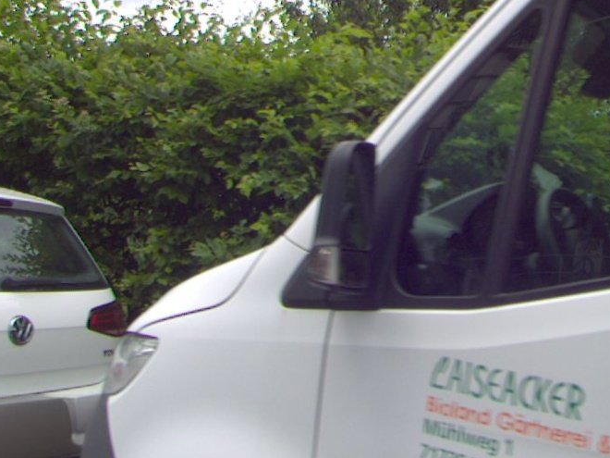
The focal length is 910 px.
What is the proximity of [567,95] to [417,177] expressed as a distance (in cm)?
37

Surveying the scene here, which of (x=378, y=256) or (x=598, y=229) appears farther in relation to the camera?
(x=378, y=256)

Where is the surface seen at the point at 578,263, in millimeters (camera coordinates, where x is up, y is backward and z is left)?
(-67, -1834, -571)

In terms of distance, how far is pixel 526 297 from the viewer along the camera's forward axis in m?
1.77

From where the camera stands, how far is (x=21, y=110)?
548cm

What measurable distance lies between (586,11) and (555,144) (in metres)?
0.37

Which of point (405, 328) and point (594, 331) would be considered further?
point (405, 328)

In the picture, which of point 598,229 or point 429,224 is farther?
point 429,224

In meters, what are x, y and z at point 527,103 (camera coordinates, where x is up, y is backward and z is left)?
(0.23, -1.68, -0.42)

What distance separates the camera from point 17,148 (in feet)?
18.7

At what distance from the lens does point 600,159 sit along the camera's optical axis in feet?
5.52

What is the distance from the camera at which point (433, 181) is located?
2028 millimetres

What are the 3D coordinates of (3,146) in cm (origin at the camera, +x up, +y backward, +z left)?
(46, -571, 173)

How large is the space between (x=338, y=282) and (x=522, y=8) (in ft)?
2.19

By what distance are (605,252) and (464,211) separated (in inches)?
19.0

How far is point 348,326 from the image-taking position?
202 centimetres

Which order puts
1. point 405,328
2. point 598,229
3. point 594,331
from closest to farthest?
point 594,331, point 598,229, point 405,328

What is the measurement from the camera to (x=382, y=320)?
1951 millimetres

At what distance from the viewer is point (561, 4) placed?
1766 mm

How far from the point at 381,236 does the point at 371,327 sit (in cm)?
21

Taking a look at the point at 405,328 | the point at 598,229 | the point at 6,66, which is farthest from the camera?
the point at 6,66

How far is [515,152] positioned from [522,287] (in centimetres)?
31

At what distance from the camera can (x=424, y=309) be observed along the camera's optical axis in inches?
78.0
